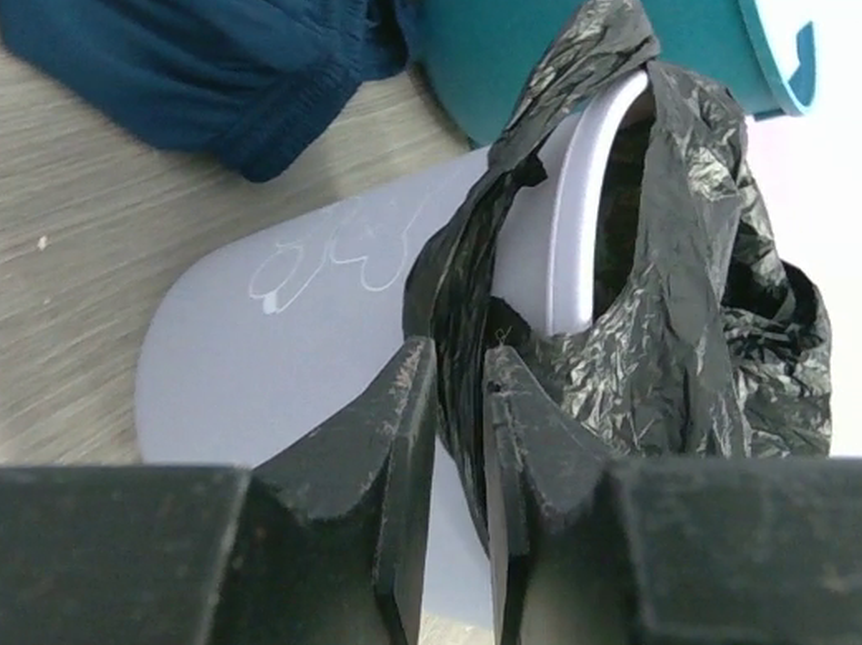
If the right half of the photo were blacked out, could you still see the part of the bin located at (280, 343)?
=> Yes.
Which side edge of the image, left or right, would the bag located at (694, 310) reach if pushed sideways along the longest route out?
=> Left.
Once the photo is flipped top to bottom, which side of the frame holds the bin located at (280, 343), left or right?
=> Left.
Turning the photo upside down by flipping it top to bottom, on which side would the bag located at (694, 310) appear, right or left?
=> Right.
